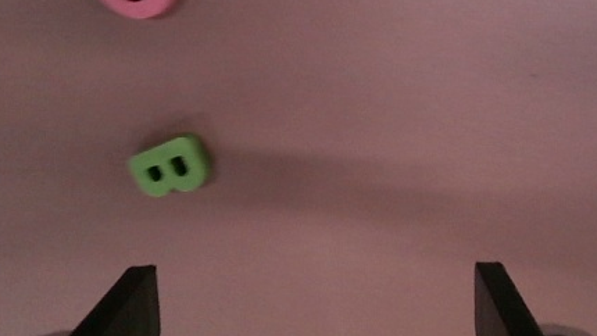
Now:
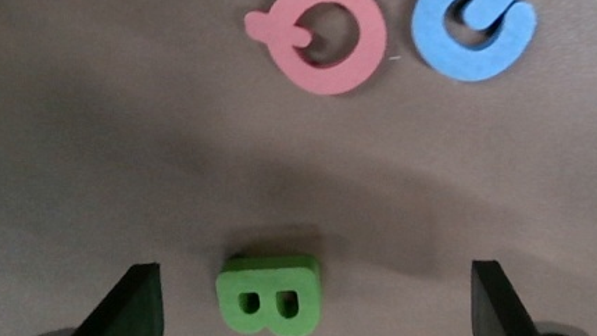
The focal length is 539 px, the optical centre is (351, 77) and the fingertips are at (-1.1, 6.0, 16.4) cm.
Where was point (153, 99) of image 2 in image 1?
[45, 57]
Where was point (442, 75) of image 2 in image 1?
out of view
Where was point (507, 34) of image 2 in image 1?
out of view
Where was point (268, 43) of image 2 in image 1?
out of view
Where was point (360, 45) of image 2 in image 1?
out of view
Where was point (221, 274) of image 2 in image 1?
[130, 160]
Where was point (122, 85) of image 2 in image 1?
[23, 55]
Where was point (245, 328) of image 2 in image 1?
[159, 192]
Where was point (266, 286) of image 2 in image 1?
[161, 158]
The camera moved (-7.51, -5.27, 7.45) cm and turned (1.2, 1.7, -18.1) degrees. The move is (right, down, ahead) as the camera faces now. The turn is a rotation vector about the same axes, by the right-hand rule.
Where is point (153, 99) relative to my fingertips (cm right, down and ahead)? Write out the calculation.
Match in image 1: (45, 57)
Lens distortion: small
Corrected for the turn = (45, 57) rotated by (-1.2, -1.7, 18.1) degrees = (45, -30)
Shift in y = -30 - 99 = -129 px
Pixels from centre = -30 - 77 = -107 px
Depth = (focal length * move down - pixels from centre * move ahead) / shift = (539 * (-5.27) - (-107) * 7.45) / (-129) = (-2840.53 - (-797.15)) / (-129) = -2043.38 / (-129) = 15.8 cm
Right of the camera = (x - centre x) * depth / focal length = (153 - 351) * 15.8 / 539 = -5.8 cm
Down from the camera = (y - centre y) * depth / focal length = (99 - 77) * 15.8 / 539 = 0.6 cm
Offset = (right, down, depth) - fingertips = (-5.8, 0.6, 15.8) - (-1.1, 6.0, 16.4) = (-4.7, -5.4, -0.6) cm
Is that point where the fingertips would close? no
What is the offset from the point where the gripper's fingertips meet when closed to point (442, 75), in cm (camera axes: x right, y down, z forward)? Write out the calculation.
Match in image 1: out of view, so can't triangulate
Depth ≈ 15.5 cm
Right of the camera = (x - centre x) * depth / focal length = (442 - 351) * 15.5 / 539 = 2.6 cm
Down from the camera = (y - centre y) * depth / focal length = (75 - 77) * 15.5 / 539 = -0.1 cm
Offset = (right, down, depth) - fingertips = (2.6, -0.1, 15.5) - (-1.1, 6.0, 16.4) = (3.7, -6.1, -0.9) cm
Is that point where the fingertips would close? no
